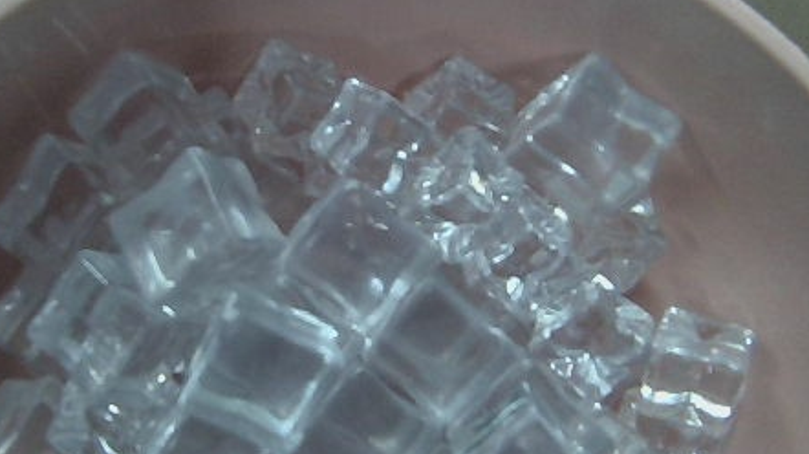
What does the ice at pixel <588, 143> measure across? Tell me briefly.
Probably around 2.9 centimeters.
